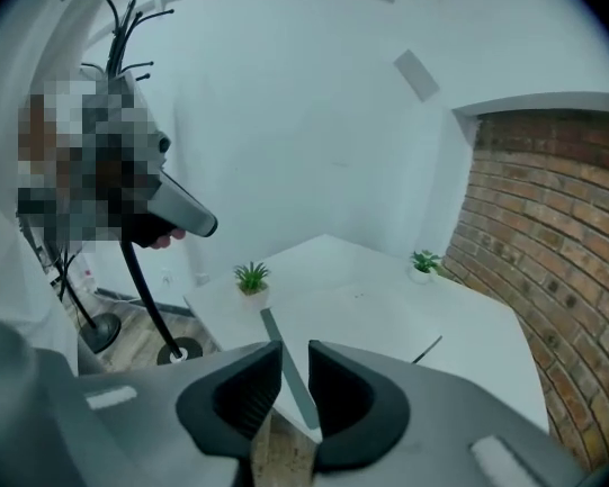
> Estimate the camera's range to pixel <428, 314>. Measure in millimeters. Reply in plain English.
The distance from the camera to pixel <428, 314> is 334 millimetres.
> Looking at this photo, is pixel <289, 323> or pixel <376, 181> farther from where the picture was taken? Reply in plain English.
Given pixel <289, 323> and pixel <376, 181>, the farther one from the lens is pixel <376, 181>.
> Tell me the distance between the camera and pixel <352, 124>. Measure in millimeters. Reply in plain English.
The distance between the lens and pixel <352, 124> is 673 millimetres.
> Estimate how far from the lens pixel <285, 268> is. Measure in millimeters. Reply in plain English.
The scene depth at pixel <285, 268> is 464 millimetres.
